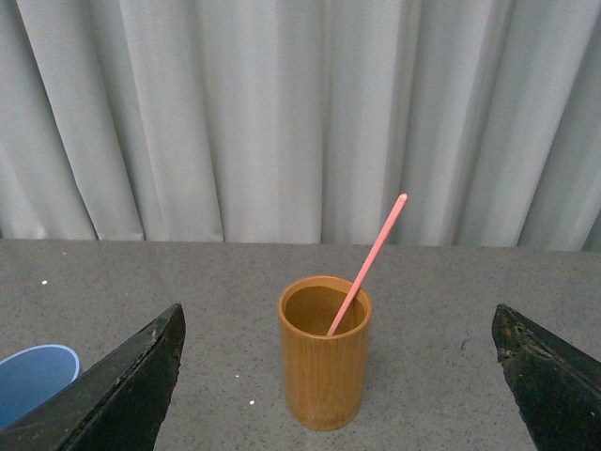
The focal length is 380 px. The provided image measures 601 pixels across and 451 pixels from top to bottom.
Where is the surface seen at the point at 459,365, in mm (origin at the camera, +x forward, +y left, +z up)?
(426, -182, -155)

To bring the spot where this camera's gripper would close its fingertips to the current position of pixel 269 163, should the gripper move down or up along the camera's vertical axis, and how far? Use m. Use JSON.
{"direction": "up", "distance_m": 0.125}

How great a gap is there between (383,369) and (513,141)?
1.389 ft

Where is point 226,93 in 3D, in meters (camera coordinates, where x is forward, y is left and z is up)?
(0.544, 0.108, 0.199)

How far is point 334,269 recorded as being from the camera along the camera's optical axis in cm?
58.4

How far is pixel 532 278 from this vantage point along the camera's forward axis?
563mm

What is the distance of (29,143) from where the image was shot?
0.564 meters

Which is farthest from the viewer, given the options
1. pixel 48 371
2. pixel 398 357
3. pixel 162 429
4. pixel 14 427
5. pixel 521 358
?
pixel 398 357

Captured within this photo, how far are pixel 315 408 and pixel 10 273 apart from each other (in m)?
0.531

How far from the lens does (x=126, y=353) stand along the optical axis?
78mm

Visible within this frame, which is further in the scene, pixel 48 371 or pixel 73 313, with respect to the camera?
pixel 73 313

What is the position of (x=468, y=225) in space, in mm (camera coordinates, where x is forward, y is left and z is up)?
(685, -308, 9)

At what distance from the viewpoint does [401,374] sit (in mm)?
416

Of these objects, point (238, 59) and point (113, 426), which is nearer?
point (113, 426)

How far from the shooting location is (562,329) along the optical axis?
0.474 metres

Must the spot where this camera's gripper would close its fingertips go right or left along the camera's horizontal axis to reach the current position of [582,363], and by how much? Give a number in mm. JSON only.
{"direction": "right", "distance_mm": 49}

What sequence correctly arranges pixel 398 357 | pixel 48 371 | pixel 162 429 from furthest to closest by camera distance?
pixel 398 357 → pixel 162 429 → pixel 48 371

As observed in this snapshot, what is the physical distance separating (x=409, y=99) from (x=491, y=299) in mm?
317

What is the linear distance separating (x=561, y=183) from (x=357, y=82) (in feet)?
1.302

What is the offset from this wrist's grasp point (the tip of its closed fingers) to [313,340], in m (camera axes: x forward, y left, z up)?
(0.201, -0.002, -0.067)

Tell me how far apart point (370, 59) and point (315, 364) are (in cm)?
41.0

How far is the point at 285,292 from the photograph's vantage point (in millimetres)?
341

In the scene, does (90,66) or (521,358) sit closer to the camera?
(521,358)

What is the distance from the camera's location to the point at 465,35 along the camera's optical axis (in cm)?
50.5

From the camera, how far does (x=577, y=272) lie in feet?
1.893

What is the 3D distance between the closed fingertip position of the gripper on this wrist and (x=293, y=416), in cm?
31.6

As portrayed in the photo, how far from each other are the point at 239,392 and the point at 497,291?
0.385 meters
